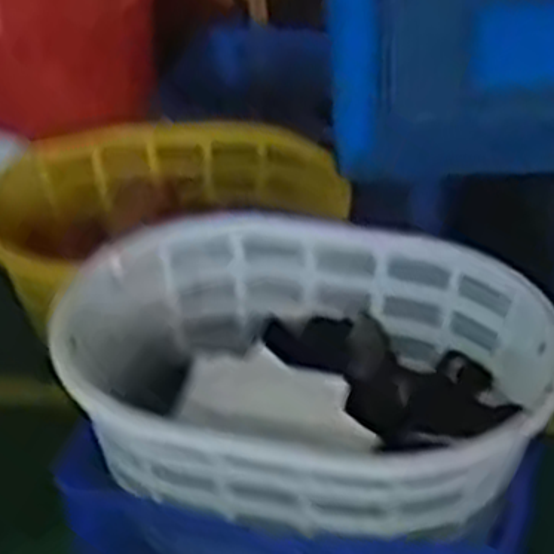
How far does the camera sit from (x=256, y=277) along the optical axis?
1.719m

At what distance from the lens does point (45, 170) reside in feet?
7.155

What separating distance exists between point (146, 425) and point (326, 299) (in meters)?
0.419

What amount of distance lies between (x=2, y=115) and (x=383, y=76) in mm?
840

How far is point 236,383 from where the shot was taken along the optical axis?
1.607 metres

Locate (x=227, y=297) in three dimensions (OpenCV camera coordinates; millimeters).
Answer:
(-71, 30, 1732)

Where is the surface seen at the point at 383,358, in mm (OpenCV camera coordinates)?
(152, 116, 1700)

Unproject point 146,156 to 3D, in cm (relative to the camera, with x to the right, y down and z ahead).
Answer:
(-23.7, -21.7, 220.4)

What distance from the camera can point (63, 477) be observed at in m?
1.591

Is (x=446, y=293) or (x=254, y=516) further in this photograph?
(x=446, y=293)

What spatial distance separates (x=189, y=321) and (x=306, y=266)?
0.193 m

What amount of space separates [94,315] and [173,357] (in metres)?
0.122

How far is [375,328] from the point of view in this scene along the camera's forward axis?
1.706 metres

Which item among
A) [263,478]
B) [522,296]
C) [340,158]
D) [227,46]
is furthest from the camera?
[227,46]

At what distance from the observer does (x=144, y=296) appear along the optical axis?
1.644 m

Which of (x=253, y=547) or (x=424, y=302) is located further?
(x=424, y=302)

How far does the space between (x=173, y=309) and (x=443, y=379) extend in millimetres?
392

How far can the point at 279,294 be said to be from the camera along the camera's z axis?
5.651 ft

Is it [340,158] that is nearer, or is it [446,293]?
[446,293]

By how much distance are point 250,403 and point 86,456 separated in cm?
22.7

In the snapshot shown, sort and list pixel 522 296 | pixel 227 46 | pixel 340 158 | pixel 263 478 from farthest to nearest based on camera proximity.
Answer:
1. pixel 227 46
2. pixel 340 158
3. pixel 522 296
4. pixel 263 478

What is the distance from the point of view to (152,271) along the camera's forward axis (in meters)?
1.669

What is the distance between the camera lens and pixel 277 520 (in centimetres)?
143.3
